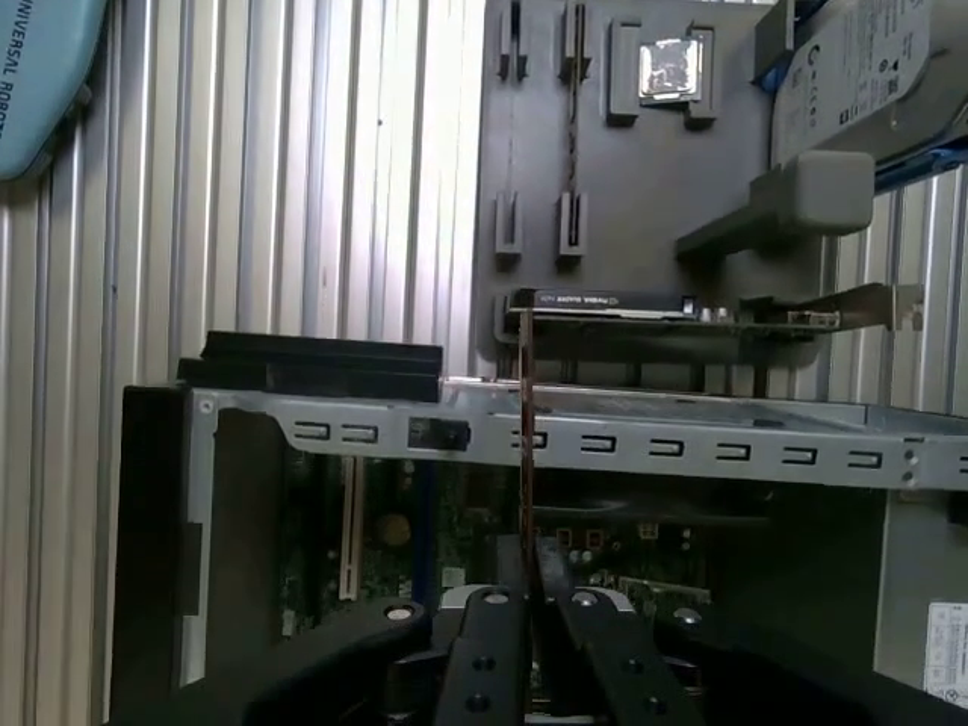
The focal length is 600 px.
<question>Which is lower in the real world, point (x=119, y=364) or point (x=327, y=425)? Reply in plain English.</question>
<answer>Point (x=119, y=364) is lower.</answer>
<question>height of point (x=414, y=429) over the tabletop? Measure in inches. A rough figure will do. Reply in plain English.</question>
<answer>Its height is 6 inches.</answer>
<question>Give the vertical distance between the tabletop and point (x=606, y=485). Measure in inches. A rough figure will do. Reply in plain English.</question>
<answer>It's 6 inches up.</answer>
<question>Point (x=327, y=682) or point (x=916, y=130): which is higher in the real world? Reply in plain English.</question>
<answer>It's point (x=327, y=682).</answer>
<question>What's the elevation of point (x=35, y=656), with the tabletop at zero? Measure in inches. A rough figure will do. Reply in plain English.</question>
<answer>It's 0 inches up.</answer>
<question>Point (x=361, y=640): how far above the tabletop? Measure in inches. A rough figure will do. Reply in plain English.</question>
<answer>Its height is 10 inches.</answer>
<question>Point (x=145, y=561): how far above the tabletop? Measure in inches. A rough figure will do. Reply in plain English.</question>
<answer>It's 6 inches up.</answer>
